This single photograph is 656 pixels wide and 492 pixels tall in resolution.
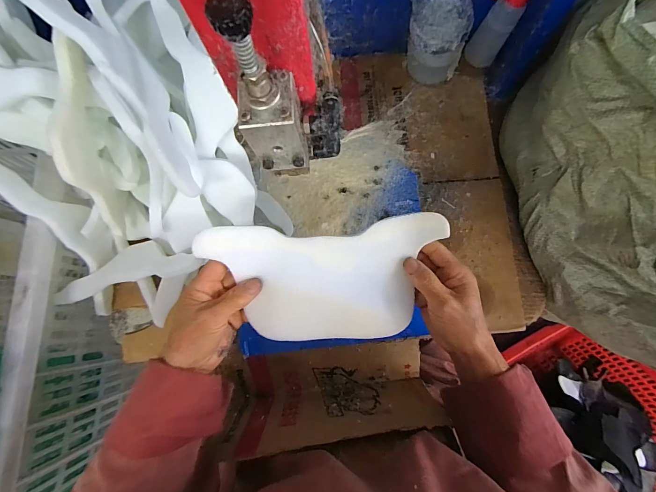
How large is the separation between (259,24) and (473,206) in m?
0.429

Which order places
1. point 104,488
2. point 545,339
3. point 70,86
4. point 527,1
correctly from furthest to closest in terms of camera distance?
point 545,339
point 527,1
point 70,86
point 104,488

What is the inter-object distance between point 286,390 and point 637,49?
585mm

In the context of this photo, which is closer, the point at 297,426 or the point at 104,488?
the point at 104,488

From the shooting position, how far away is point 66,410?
462 millimetres

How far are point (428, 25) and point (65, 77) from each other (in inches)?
17.12

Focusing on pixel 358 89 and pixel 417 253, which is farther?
pixel 358 89

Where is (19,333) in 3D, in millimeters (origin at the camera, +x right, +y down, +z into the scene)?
(-363, 104, 375)

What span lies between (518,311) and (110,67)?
58.5 cm

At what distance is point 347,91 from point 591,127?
358 millimetres

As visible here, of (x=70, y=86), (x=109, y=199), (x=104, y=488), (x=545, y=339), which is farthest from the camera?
(x=545, y=339)

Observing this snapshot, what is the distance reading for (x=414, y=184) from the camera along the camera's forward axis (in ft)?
1.652

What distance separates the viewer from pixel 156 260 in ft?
1.359

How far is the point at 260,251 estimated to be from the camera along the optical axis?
34.0 centimetres

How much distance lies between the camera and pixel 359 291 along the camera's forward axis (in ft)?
1.155

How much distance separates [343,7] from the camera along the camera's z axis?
18.90 inches

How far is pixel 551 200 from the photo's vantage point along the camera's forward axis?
16.54 inches

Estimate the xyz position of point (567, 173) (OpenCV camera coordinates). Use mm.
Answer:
(305, -91, 395)

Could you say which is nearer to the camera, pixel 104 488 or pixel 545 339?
pixel 104 488

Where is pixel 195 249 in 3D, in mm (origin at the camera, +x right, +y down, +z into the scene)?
(-133, 4, 320)

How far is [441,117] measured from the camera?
53.2 centimetres

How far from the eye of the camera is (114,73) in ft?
1.047

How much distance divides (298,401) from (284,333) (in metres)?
0.183
